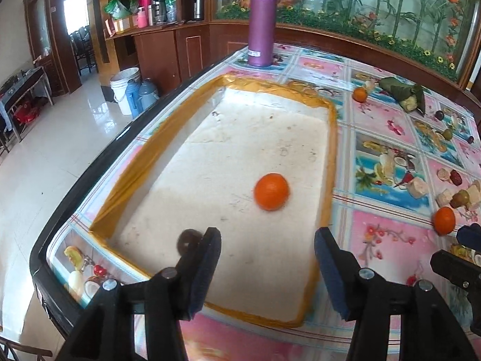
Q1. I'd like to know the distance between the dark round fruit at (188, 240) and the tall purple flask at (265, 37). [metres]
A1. Around 0.453 metres, point to point.

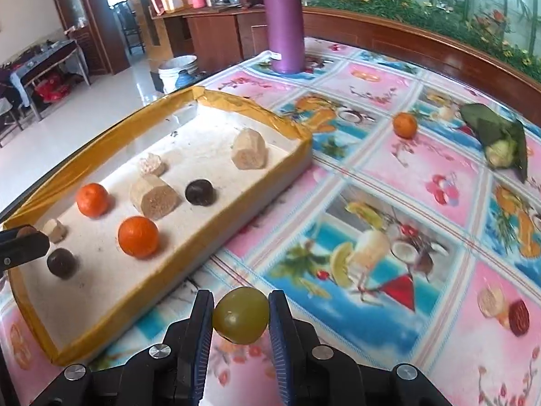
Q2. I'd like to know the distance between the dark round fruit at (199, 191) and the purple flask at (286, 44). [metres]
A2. Around 0.328 metres, point to point.

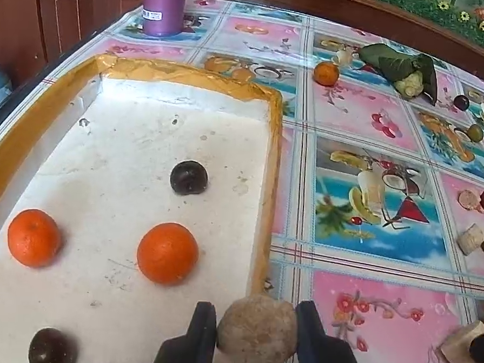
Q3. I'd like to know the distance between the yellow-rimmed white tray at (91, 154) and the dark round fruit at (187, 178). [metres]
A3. Around 0.091 metres, point to point.

